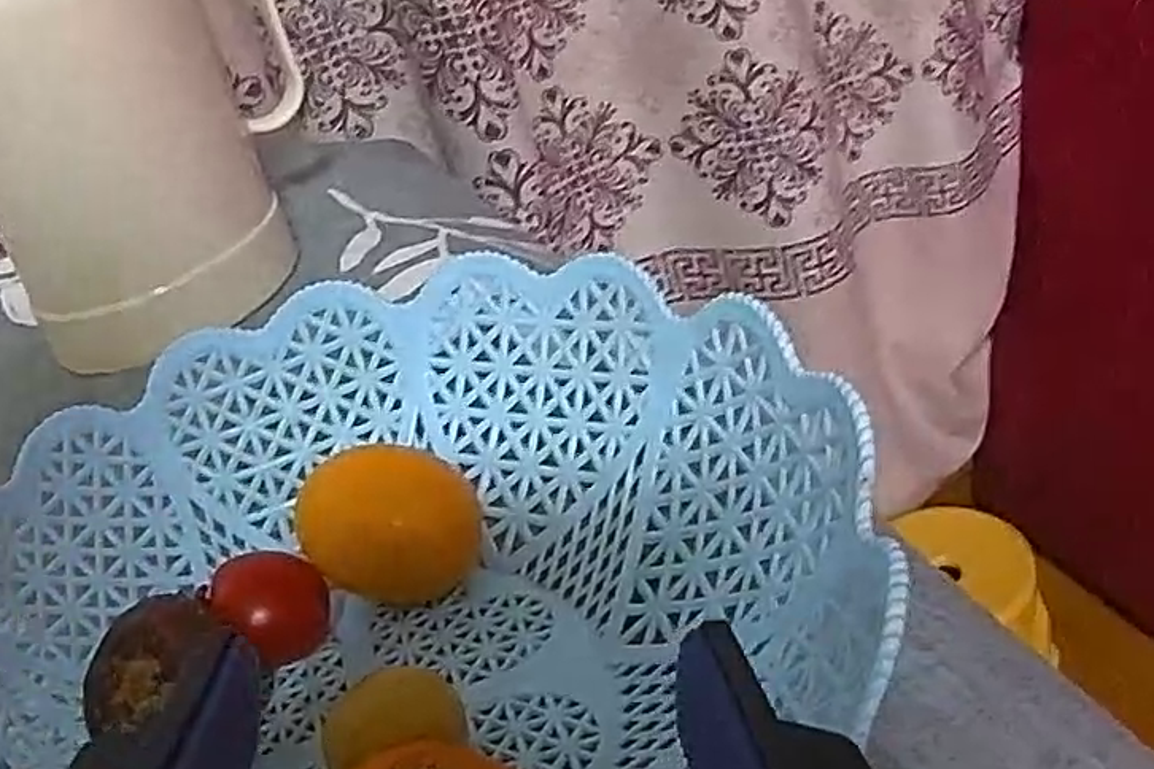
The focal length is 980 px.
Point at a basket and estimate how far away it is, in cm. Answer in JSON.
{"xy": [558, 366], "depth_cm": 23.8}
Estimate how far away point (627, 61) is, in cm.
72.0
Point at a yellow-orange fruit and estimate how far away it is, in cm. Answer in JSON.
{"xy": [391, 520], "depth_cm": 21.7}
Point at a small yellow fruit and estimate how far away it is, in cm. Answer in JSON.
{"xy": [391, 715], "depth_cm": 17.4}
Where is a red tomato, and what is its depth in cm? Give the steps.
Position in the image: (272, 604)
Edge pixels: (230, 559), (322, 644)
Span in the image = √((322 − 230)² + (644 − 559)²) = 125 px
Actual span ≈ 2.9 cm
Distance = focal length × actual span / span in the image = 980 × 2.9 / 125 = 22.7 cm
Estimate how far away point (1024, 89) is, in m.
0.870
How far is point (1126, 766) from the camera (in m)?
0.140
